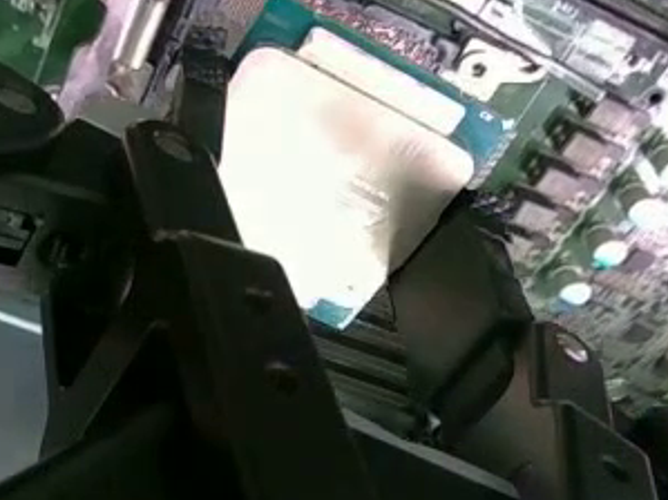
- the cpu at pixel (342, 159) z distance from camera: 0.15 metres
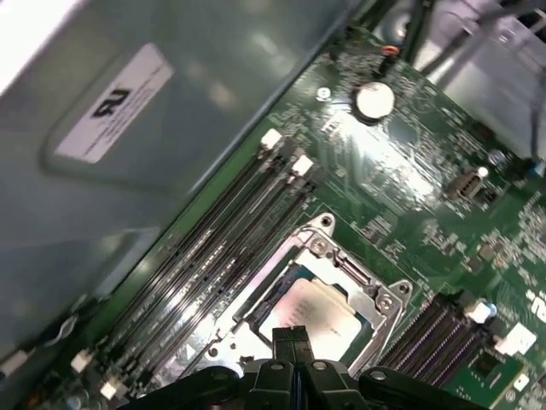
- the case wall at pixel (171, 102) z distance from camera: 0.09 metres
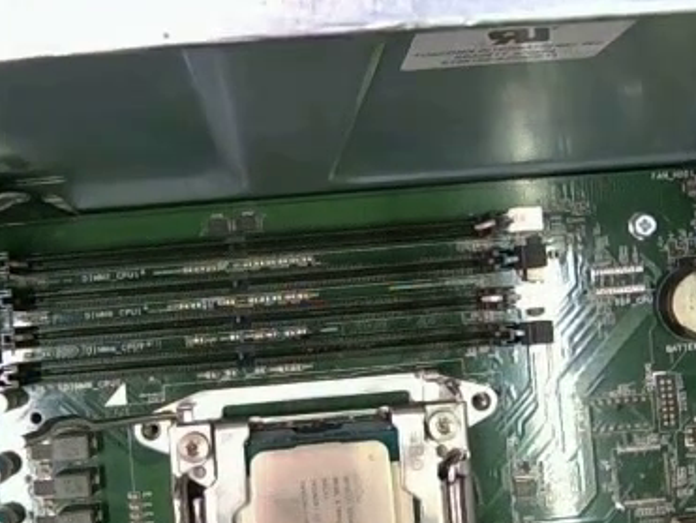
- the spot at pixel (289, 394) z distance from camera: 0.21 metres
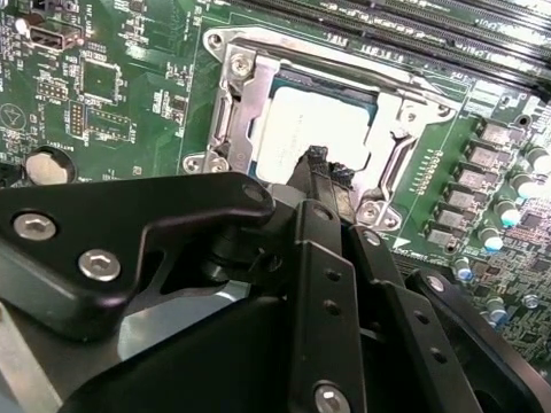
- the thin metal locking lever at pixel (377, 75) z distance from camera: 0.18 metres
